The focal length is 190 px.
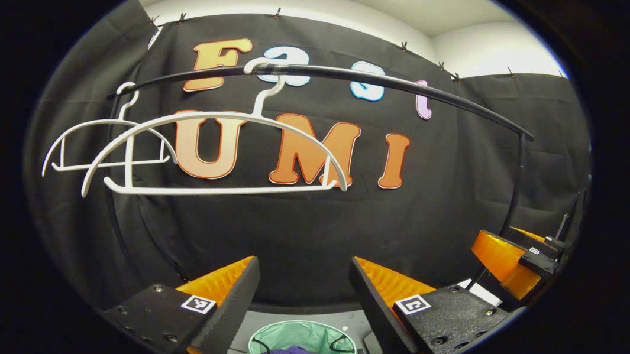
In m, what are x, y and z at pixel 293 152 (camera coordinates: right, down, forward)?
(-0.084, -0.109, 0.742)

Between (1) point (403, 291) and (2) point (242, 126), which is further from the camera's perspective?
(2) point (242, 126)

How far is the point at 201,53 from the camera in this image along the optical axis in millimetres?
585

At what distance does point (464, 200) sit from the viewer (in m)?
0.94

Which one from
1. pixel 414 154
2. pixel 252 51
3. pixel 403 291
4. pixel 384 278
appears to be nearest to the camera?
pixel 403 291

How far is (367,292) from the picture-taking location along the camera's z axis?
9.8 centimetres

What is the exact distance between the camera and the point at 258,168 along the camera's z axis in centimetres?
73.3

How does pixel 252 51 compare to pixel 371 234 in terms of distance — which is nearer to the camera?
pixel 252 51

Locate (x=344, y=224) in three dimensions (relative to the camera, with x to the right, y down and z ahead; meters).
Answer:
(0.137, 0.250, 0.836)

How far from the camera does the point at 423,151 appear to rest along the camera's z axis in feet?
2.79

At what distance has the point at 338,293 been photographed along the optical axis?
0.93m

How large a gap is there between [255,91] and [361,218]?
78.5 cm

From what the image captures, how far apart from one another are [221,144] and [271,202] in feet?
1.12

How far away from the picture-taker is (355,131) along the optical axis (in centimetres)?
77.2

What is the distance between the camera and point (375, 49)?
77.8 centimetres

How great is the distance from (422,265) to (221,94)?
1.55 meters

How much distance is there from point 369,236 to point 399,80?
83.8 cm

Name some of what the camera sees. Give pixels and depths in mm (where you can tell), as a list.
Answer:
- black rail (402, 84): 203 mm
- green laundry hamper (284, 335)
